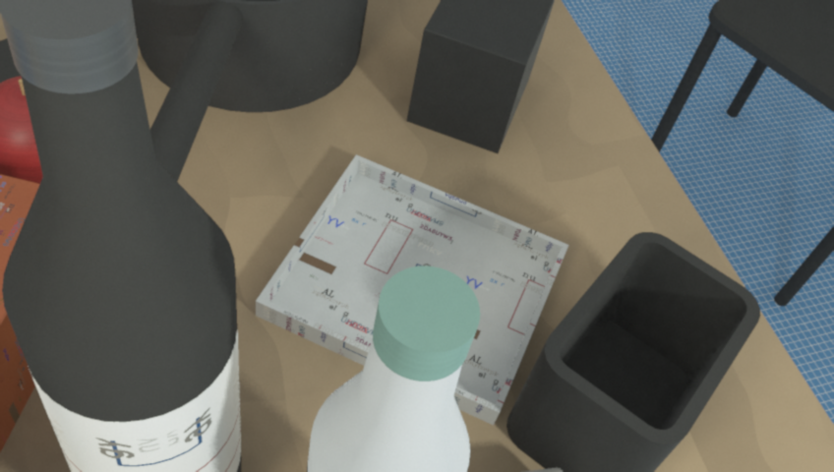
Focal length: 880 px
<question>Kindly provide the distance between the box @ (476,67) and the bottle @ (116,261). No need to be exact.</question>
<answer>~357 mm</answer>
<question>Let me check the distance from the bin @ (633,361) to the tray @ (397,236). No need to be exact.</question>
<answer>Around 165 mm.</answer>
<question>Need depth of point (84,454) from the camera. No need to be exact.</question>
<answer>The depth is 335 mm.</answer>
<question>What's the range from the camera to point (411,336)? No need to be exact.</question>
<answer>Maybe 249 mm.</answer>
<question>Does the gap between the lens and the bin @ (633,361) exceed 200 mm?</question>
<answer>Yes.</answer>
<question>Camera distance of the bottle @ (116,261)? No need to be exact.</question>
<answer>The camera is 259 mm from the bottle @ (116,261).</answer>
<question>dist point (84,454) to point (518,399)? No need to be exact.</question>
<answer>I get 228 mm.</answer>
